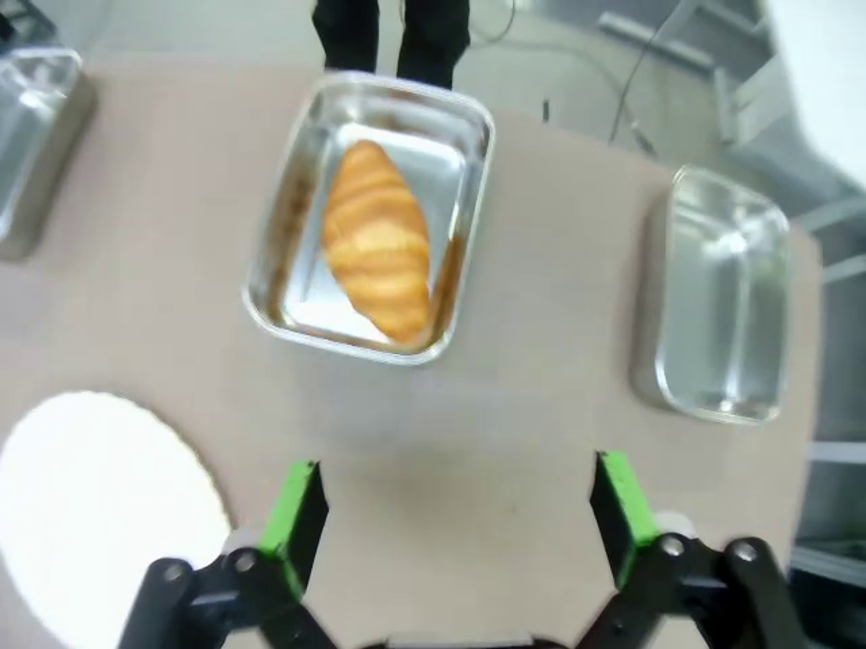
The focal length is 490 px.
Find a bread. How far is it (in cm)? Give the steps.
Position in the image: (378, 241)
Endpoints: (322, 245), (429, 241)
Size in the image = sqrt((429 - 322)**2 + (245 - 241)**2) = 107 px
Real size ~ 6.9 cm
Depth = focal length * real size / size in the image = 490 * 6.9 / 107 = 31.6 cm
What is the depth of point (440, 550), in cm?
31.8
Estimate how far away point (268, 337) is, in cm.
32.5
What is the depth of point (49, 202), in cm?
30.8
